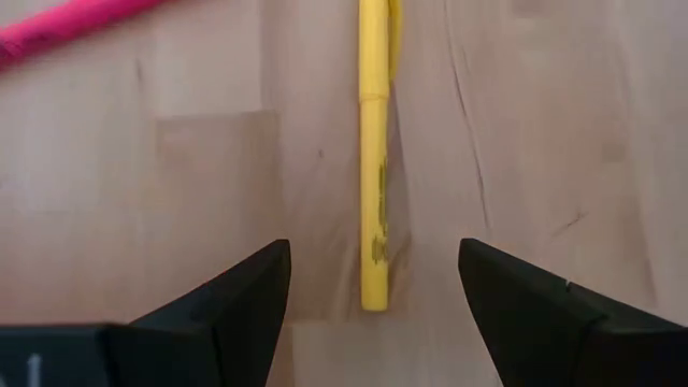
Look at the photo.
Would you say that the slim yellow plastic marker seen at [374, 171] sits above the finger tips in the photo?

yes

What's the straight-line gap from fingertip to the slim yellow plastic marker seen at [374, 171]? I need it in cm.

3.2 cm

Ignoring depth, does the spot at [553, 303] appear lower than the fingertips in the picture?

yes

